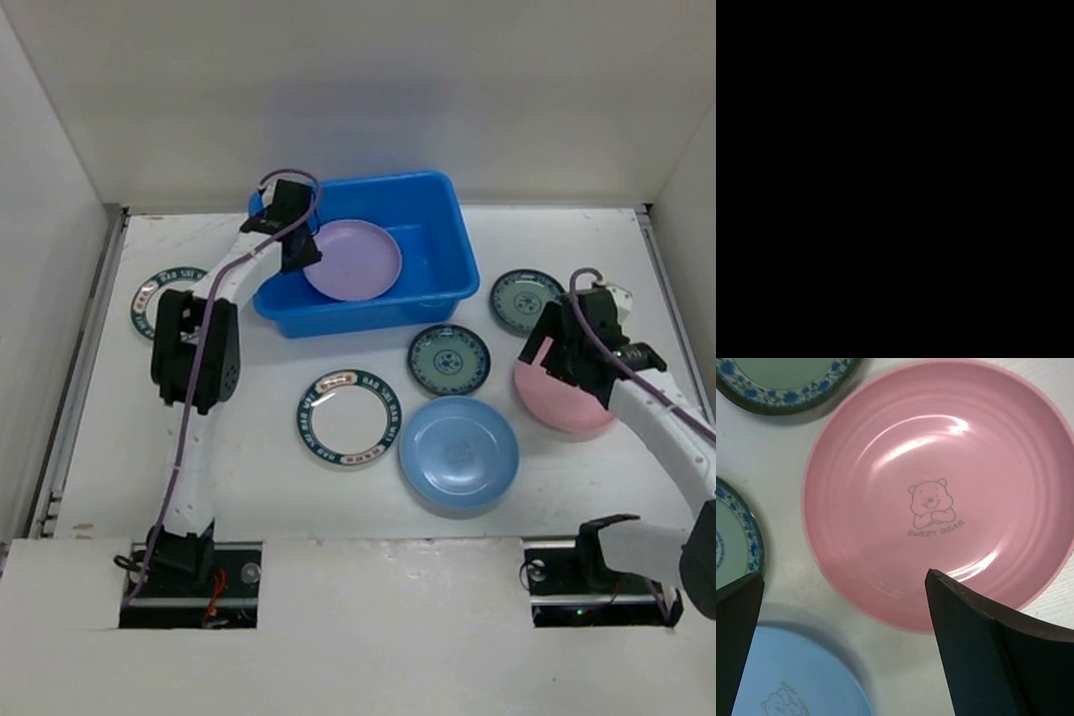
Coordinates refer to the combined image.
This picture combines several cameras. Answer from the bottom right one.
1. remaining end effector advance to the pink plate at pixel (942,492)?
I'd say 9.6 centimetres.
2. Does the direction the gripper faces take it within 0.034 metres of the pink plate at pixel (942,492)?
no
